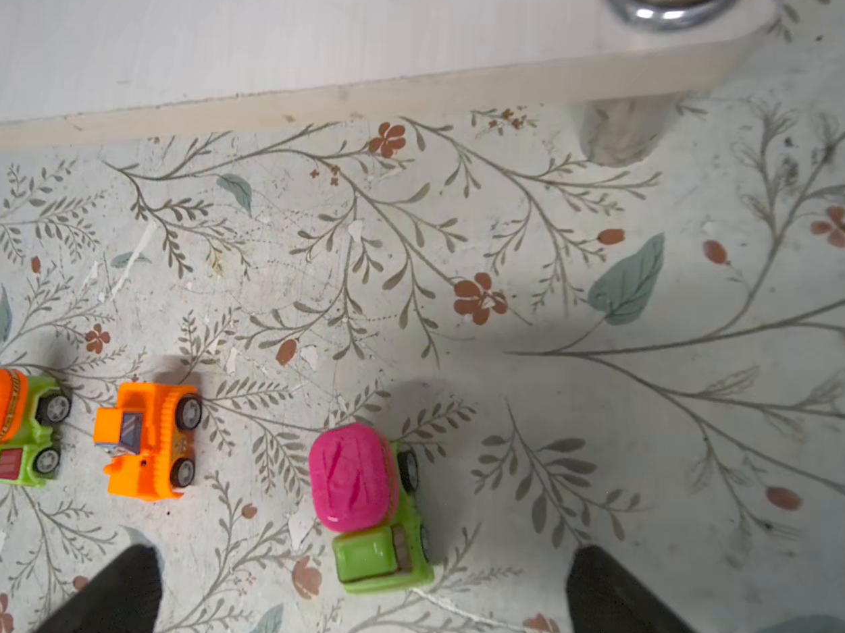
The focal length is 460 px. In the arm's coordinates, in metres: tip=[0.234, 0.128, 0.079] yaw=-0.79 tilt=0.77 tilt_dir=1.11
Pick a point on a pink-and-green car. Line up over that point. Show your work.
Pink-and-green car: at (363, 498)
Where the gripper would land: (410, 524)
Error right in the picture ≈ -0.011 m
Error up in the picture ≈ 0.008 m
Picture right, in the arm's axes = (cos(yaw), sin(yaw)) = (cos(-0.79), sin(-0.79)) = (0.704, -0.710)
Picture up, in the arm's axes = (-sin(yaw), cos(yaw)) = (0.710, 0.704)
Move = error right * picture right + error up * picture up = -0.011 * (0.704, -0.710) + 0.008 * (0.710, 0.704) = (-0.002, 0.013) m
New position = tip + move = (0.234, 0.128) + (-0.002, 0.013) = (0.232, 0.141) m
Length of the move = sqrt((-0.002)^2 + 0.013^2) = 0.013 m
Lined up already (within 0.02 m)? 0.013 < 0.02, so yes
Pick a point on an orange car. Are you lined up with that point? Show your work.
Orange car: at (146, 437)
Where the gripper would land: (410, 524)
Error right in the picture ≈ -0.103 m
Error up in the picture ≈ 0.026 m
Picture right, in the arm's axes = (cos(yaw), sin(yaw)) = (cos(-0.79), sin(-0.79)) = (0.704, -0.710)
Picture up, in the arm's axes = (-sin(yaw), cos(yaw)) = (0.710, 0.704)
Move = error right * picture right + error up * picture up = -0.103 * (0.704, -0.710) + 0.026 * (0.710, 0.704) = (-0.054, 0.091) m
New position = tip + move = (0.234, 0.128) + (-0.054, 0.091) = (0.180, 0.219) m
Length of the move = sqrt((-0.054)^2 + 0.091^2) = 0.106 m
Lined up (within 0.02 m)? 0.106 >= 0.02, so no
